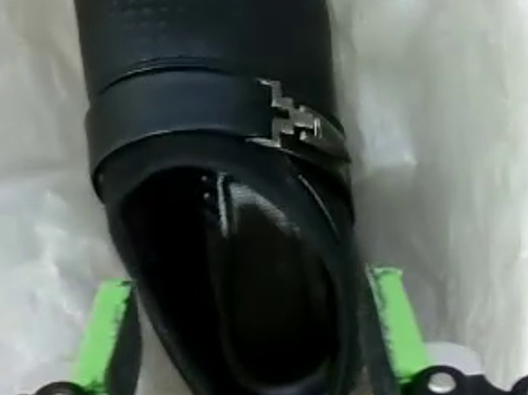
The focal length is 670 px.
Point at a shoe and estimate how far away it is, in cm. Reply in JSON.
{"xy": [216, 136], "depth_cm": 19.3}
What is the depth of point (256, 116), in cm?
19.7
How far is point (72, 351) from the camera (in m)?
0.237
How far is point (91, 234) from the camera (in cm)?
26.0
